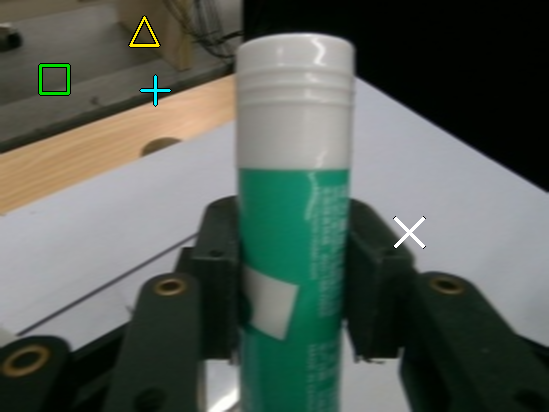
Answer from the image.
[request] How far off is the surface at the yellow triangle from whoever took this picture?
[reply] 163.2 centimetres
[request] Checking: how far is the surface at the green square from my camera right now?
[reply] 140.3 centimetres
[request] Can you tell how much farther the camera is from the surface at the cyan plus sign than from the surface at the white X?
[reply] 114.3 centimetres
